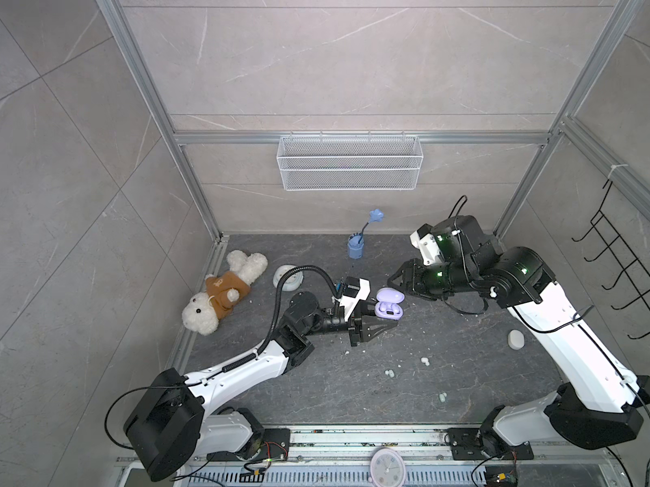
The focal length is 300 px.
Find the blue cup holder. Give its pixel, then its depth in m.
(356, 241), 1.088 m
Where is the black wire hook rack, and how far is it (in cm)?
(615, 247), 73.8 cm
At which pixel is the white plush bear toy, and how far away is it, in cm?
(245, 268), 98.6 cm
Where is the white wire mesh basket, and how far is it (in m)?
(341, 167), 0.898 m
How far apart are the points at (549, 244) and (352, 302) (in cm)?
78.3
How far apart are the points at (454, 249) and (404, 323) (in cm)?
55.6
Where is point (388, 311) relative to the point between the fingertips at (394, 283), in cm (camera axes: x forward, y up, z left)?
-2.4, -5.5, 1.6
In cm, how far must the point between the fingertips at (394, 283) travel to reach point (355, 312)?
10.7
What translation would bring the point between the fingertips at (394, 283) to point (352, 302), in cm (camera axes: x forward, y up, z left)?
-5.9, -3.3, 9.3
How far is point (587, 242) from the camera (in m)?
0.840
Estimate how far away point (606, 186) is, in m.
0.745
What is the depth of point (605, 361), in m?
0.396
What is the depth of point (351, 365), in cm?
88.5
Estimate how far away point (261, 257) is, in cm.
97.9
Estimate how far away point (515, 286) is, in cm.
40.4
